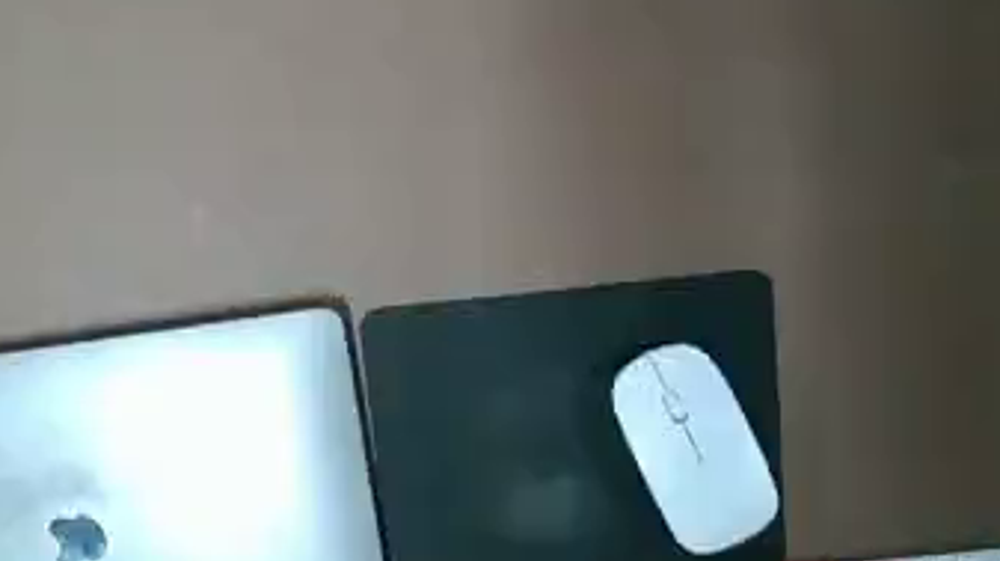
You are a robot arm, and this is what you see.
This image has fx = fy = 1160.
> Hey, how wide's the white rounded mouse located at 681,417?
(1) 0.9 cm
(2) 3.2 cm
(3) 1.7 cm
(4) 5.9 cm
4
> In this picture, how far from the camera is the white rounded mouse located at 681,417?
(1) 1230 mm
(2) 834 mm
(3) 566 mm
3
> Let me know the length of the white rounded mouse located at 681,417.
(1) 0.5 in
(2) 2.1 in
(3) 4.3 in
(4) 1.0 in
3
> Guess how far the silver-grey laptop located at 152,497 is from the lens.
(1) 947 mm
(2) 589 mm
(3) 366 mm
2
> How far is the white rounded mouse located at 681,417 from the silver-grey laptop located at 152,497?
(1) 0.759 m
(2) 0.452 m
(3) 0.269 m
3
